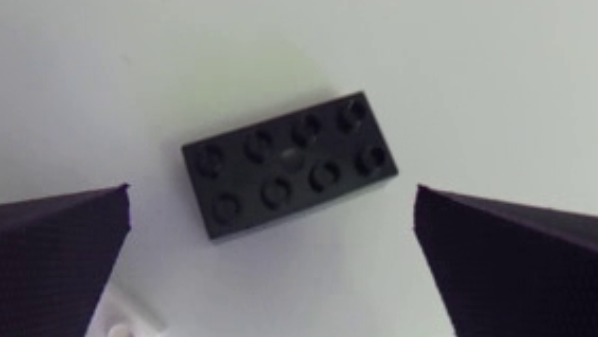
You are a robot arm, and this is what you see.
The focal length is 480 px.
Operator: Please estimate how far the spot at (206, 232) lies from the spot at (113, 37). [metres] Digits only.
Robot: 0.087
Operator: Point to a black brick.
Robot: (291, 166)
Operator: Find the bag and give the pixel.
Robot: Not in the image
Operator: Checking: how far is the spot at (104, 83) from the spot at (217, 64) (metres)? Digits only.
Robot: 0.044
